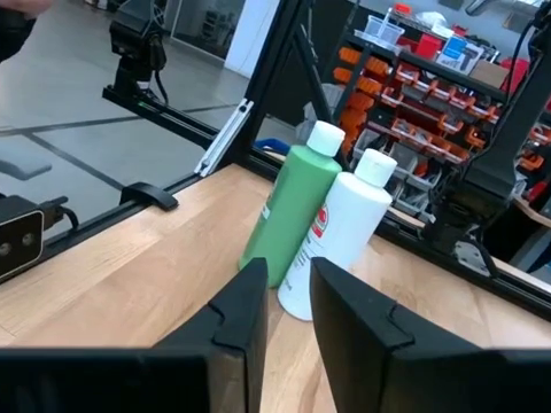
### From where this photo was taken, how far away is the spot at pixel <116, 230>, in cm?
34.9 centimeters

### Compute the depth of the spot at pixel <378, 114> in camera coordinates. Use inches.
91.0 inches

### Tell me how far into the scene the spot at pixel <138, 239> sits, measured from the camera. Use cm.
35.0 centimeters

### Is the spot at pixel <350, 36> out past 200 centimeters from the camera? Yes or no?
yes

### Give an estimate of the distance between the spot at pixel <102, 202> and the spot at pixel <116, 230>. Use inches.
66.1 inches

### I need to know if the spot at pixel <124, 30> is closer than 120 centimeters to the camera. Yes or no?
yes

